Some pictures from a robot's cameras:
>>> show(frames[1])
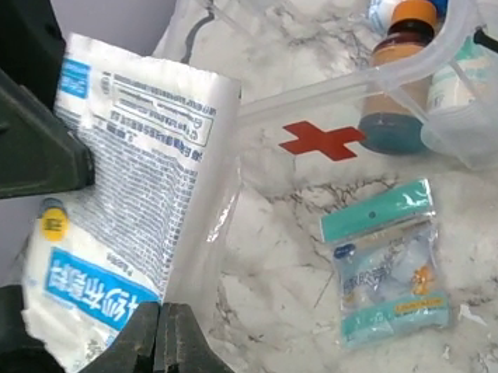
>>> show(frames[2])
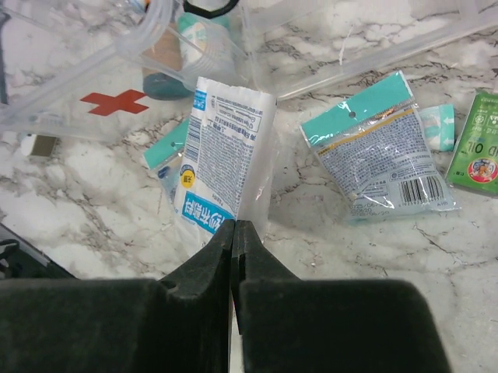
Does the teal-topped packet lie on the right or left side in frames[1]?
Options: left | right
right
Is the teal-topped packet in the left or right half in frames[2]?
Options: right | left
right
